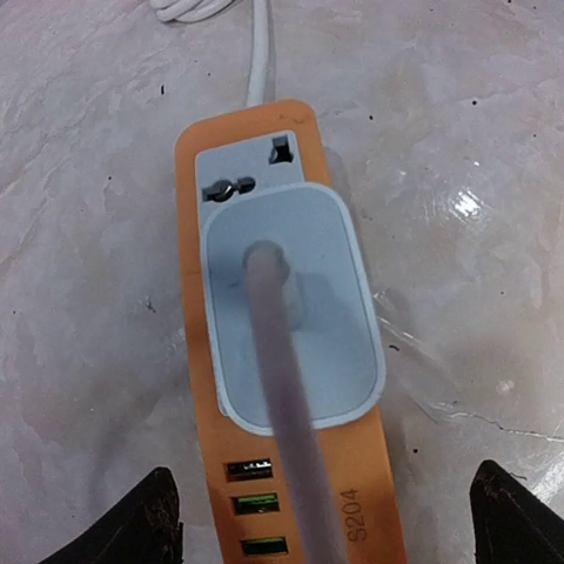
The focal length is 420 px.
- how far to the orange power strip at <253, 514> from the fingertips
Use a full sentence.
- From the fingertips, the distance to the orange power strip at <253, 514> comes to 2.0 centimetres.
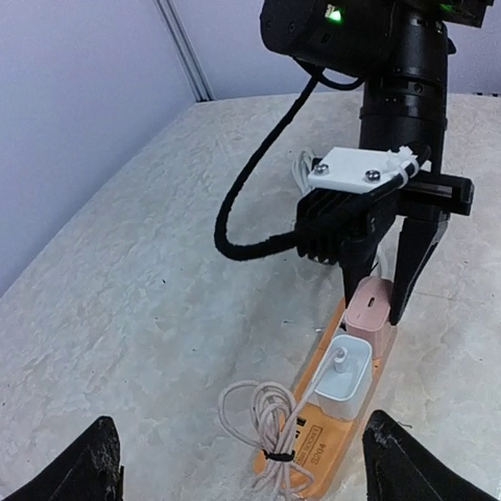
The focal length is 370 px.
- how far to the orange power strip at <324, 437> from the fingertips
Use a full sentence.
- From the fingertips, the distance to the orange power strip at <324, 437> comes to 15.4 centimetres.
